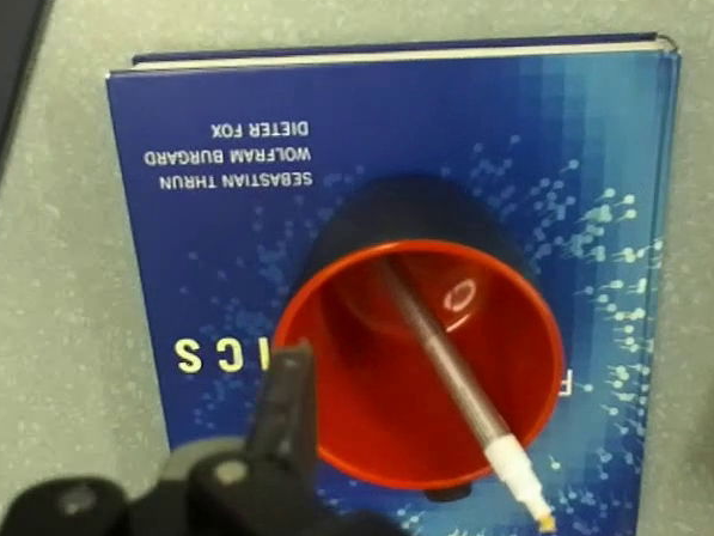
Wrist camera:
What's the camera's distance to the red-lined mug at column 377, row 401?

31.6 centimetres.

What distance separates the blue book at column 203, row 257 from the camera?

35.1 centimetres.

Which is at a greater distance from the camera, the surface at column 693, row 437 or the surface at column 290, row 17?

The surface at column 693, row 437.

